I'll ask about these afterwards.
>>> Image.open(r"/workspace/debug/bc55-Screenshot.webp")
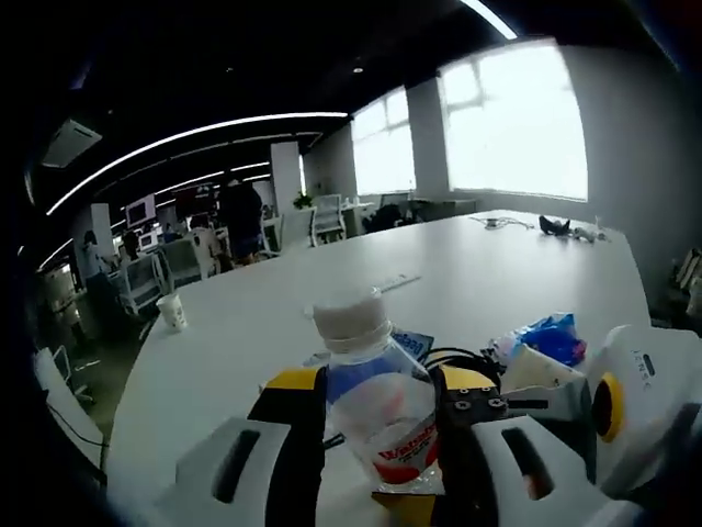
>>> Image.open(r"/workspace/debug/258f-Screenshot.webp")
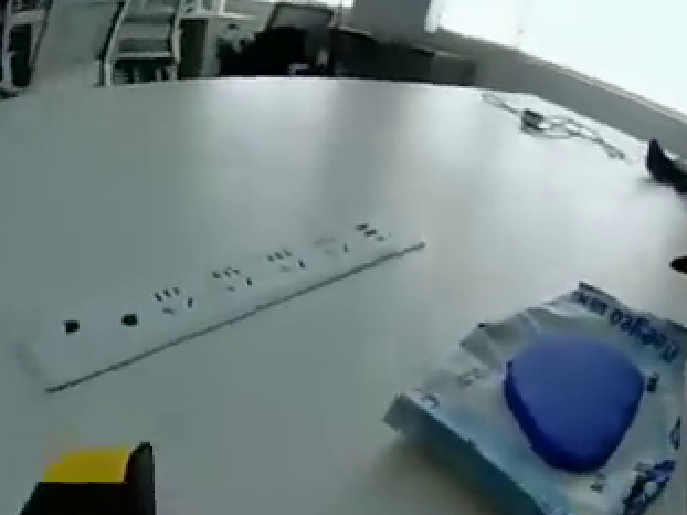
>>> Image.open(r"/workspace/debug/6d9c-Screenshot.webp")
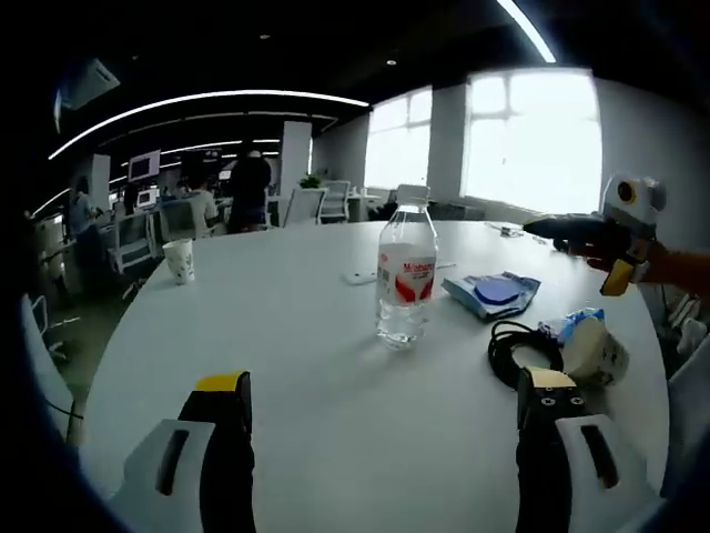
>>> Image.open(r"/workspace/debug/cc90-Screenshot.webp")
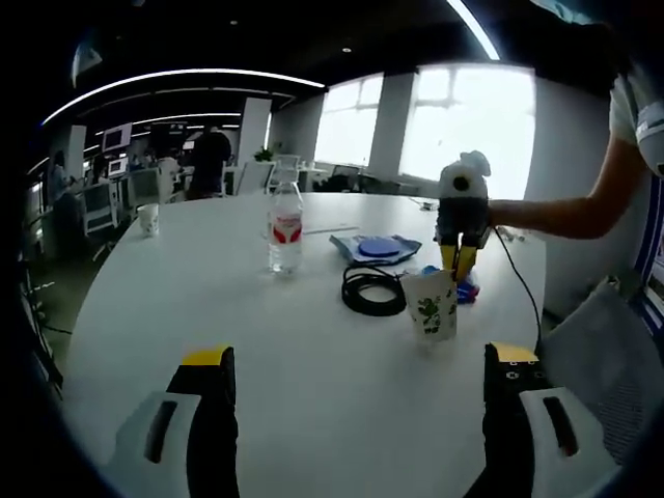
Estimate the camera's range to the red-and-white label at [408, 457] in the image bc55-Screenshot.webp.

That's 9.0 centimeters.

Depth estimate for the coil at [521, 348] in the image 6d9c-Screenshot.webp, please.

Estimated at 25.7 centimeters.

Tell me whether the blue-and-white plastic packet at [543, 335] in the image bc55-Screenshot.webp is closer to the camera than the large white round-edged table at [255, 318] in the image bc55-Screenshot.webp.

Yes.

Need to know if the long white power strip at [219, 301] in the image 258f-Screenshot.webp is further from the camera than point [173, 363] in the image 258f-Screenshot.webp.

Yes.

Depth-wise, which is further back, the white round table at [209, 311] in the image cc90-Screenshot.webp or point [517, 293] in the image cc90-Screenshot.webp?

Probably point [517, 293] in the image cc90-Screenshot.webp.

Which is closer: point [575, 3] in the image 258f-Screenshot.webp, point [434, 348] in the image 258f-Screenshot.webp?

Point [434, 348] in the image 258f-Screenshot.webp, it seems.

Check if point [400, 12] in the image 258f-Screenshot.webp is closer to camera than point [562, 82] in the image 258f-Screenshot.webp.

No.

